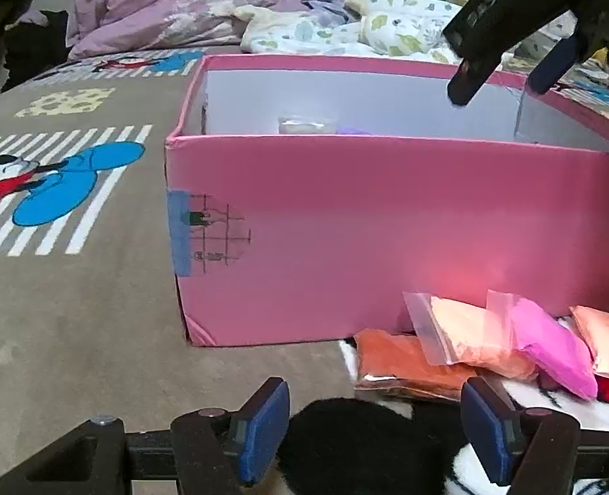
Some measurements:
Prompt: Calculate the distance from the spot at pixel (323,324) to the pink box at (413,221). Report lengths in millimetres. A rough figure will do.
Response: 69

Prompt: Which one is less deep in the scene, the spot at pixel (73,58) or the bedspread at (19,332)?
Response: bedspread at (19,332)

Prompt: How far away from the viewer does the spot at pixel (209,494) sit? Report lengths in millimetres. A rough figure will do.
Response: 71

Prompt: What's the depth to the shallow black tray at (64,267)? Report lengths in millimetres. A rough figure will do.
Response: can't see any shallow black tray

